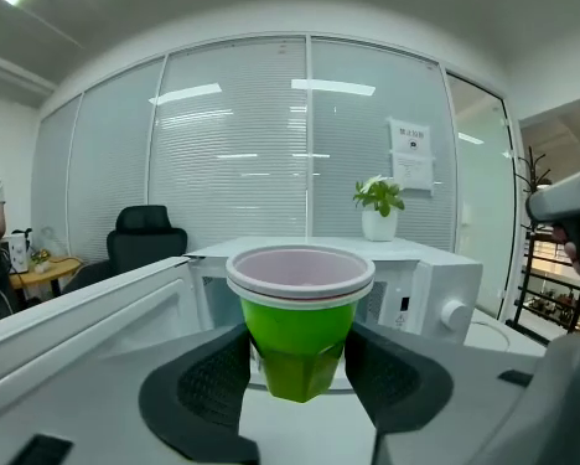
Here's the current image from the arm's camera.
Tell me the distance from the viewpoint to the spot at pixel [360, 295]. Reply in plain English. Relative to the camera, the spot at pixel [360, 295] sits at a depth of 65 mm.
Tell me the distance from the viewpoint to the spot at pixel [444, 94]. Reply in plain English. Relative to the camera, the spot at pixel [444, 94] sits at a depth of 1058 mm.
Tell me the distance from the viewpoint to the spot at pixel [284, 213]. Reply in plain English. Relative to the camera, the spot at pixel [284, 213] sits at a depth of 1167 mm.
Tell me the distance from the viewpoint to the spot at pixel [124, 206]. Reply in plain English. Relative to the camera, the spot at pixel [124, 206] sits at a depth of 1179 mm.
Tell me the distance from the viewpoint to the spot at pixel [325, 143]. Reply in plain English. Relative to the camera, the spot at pixel [325, 143] sits at a depth of 1118 mm.
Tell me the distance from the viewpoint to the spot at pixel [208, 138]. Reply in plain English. Relative to the camera, the spot at pixel [208, 138] sits at a depth of 1129 mm.
